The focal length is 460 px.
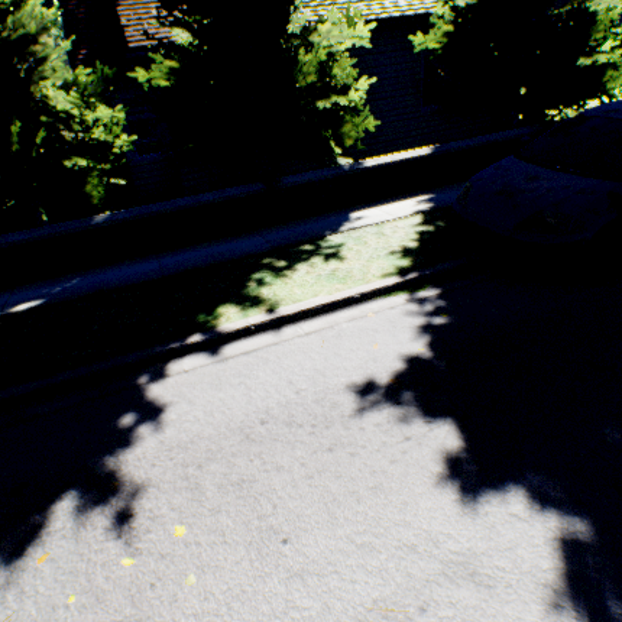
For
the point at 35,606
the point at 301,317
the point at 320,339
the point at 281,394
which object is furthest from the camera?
the point at 301,317

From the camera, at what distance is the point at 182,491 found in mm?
3508

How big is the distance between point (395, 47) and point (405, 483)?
1212 centimetres

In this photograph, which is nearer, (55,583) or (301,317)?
(55,583)

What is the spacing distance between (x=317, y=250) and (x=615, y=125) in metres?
4.22

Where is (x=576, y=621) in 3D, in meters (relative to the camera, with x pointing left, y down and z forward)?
(-1.34, 1.57, 2.55)

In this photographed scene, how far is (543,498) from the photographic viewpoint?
10.4ft

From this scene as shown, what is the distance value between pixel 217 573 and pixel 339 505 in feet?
2.87

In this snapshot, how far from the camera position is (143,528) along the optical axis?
10.7 feet

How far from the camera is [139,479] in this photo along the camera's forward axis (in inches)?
144

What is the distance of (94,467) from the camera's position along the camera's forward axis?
12.5ft

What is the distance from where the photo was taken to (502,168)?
6249mm

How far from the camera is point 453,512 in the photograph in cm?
314

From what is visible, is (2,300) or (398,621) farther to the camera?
(2,300)

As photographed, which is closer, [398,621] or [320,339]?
[398,621]

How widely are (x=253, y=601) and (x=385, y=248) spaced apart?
5.03 metres

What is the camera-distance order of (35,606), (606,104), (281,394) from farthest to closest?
(606,104)
(281,394)
(35,606)

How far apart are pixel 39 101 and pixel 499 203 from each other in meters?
7.10

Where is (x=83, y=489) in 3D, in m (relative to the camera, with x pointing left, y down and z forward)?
(1.76, 1.36, 3.62)

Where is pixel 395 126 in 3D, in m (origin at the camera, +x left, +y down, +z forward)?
(-2.41, -5.34, 13.02)

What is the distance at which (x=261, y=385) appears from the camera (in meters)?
4.51

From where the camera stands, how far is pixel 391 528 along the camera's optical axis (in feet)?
10.1

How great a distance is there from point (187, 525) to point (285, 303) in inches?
116
